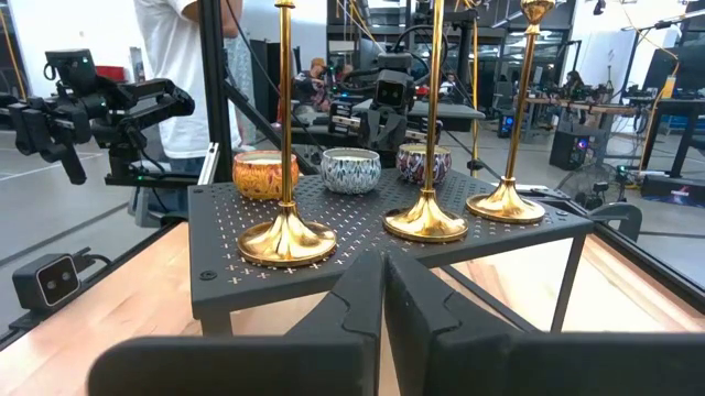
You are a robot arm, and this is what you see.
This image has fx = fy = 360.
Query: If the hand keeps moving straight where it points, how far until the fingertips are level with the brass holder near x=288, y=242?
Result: 10.7 centimetres
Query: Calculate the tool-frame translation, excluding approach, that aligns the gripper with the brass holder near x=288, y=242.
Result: 5.0 centimetres left / 4.9 centimetres down
